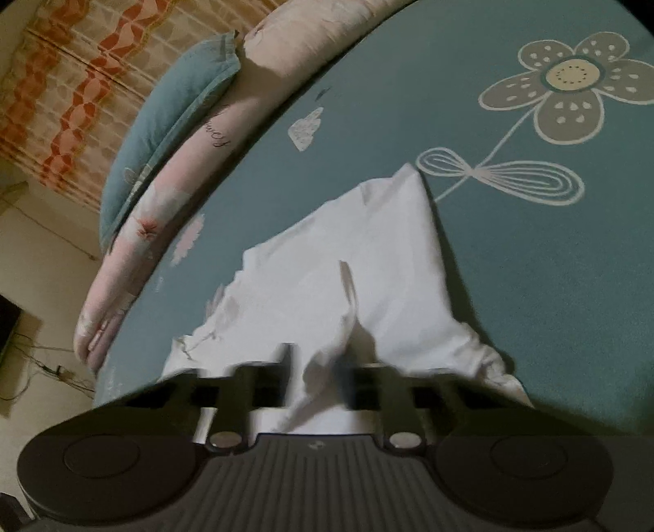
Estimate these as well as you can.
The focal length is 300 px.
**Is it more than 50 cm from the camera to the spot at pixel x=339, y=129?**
nope

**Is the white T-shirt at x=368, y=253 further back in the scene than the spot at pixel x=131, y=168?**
nope

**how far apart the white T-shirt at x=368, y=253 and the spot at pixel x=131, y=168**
75.0 cm

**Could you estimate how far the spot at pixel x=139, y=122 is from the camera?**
60.4 cm

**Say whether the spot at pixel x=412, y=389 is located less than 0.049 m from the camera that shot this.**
nope

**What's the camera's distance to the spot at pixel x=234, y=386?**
8.1 cm

